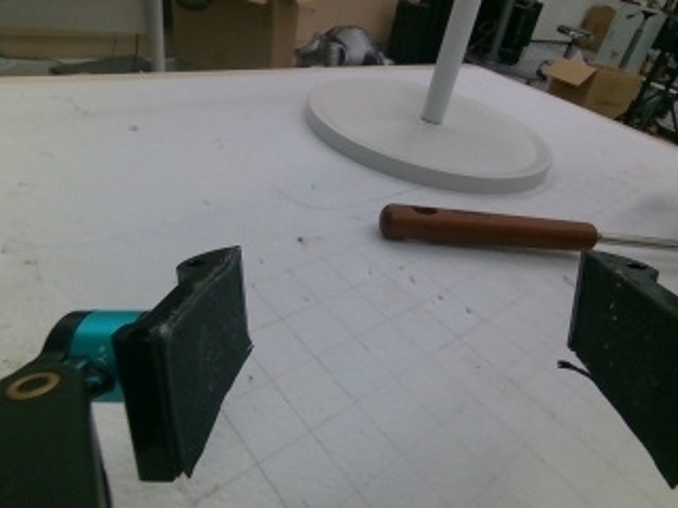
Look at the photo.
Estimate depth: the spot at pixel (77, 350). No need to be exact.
8 centimetres.
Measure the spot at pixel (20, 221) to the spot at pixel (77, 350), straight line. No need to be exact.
About 17 centimetres apart.
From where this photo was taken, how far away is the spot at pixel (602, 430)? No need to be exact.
Around 17 centimetres.
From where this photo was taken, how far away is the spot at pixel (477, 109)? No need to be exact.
I'd say 44 centimetres.
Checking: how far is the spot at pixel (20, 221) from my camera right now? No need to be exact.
Estimated at 21 centimetres.
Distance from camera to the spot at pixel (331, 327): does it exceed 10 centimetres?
Yep
